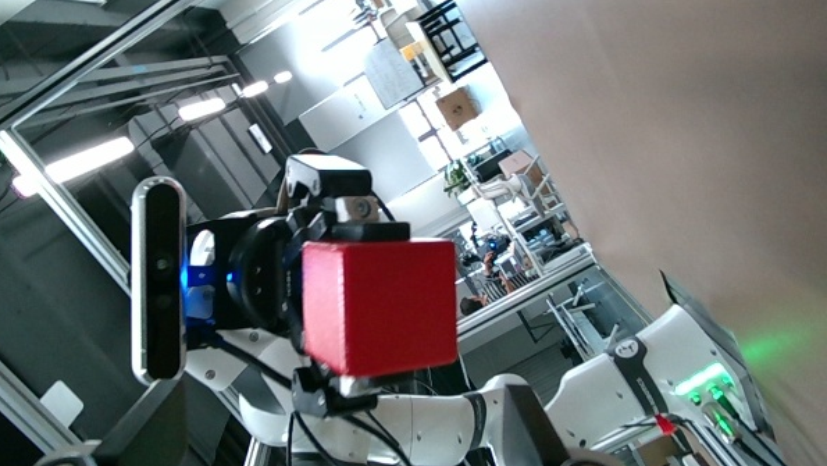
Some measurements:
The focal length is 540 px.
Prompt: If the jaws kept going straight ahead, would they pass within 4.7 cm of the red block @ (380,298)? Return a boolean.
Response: true

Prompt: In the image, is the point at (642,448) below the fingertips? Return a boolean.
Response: true

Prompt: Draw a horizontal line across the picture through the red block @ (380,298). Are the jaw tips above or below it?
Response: below

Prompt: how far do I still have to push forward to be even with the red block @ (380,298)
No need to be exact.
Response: 0.04 m

